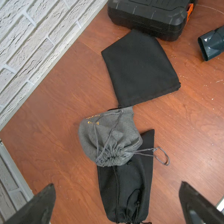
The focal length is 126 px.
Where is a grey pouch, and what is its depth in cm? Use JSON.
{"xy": [108, 136], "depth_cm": 26.7}
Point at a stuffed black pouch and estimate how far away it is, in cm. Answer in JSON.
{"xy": [124, 186], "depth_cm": 30.6}
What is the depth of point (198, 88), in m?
0.389
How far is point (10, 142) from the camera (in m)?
0.514
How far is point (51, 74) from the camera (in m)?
0.537
